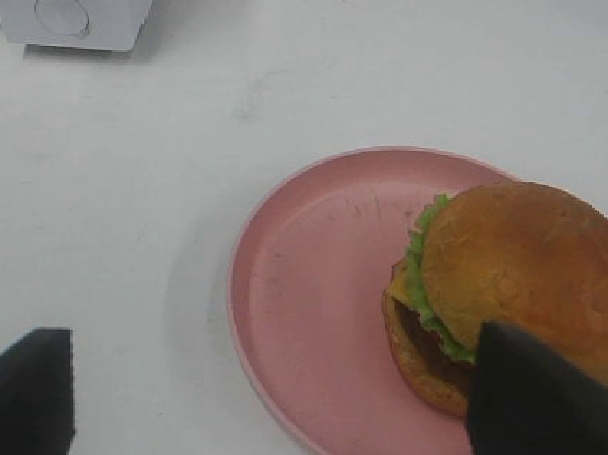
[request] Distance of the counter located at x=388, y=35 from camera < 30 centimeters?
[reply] no
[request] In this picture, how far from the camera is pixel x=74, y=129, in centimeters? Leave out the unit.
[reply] 48.1
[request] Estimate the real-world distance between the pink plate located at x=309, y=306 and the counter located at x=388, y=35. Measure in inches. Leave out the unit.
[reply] 10.2
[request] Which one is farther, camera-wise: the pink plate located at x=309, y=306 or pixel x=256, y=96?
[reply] pixel x=256, y=96
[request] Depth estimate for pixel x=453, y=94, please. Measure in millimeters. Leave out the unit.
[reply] 525
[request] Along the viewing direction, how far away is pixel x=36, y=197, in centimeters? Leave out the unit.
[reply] 44.4
